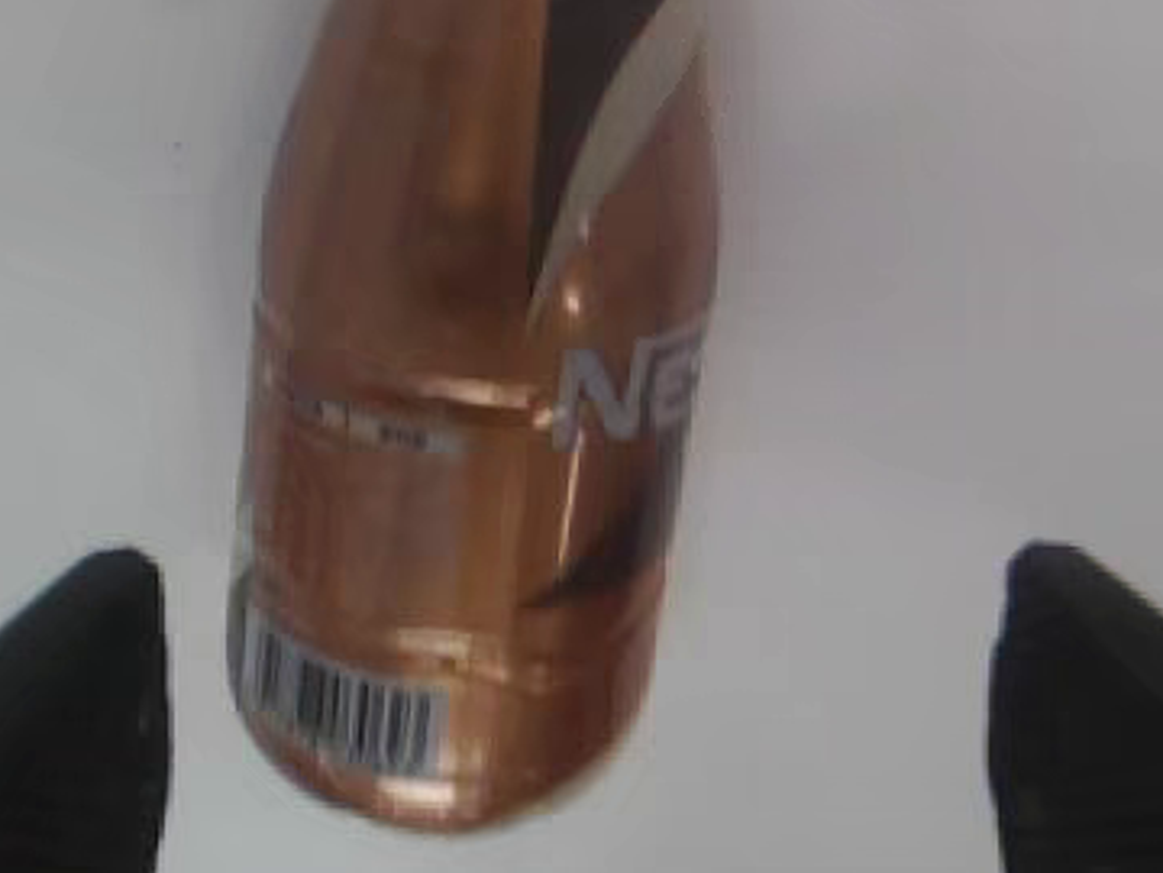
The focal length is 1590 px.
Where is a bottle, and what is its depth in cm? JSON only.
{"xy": [492, 202], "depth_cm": 17.2}
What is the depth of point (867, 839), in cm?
27.0
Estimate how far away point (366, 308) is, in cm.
17.8
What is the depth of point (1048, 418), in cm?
24.1
